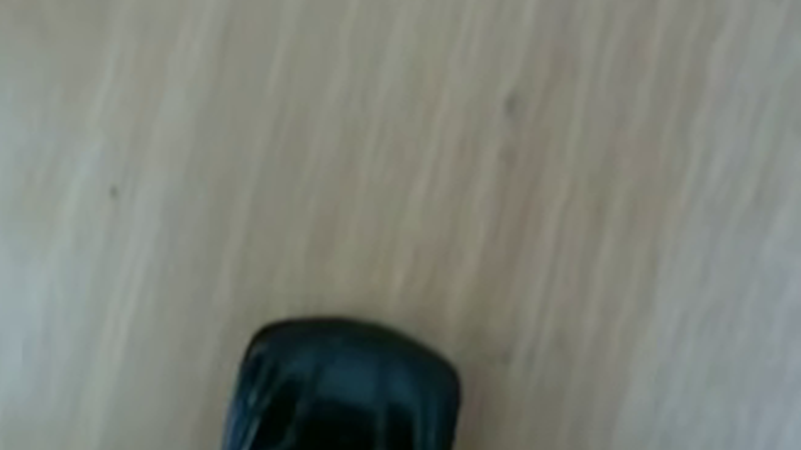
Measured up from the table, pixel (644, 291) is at 0.0 centimeters.
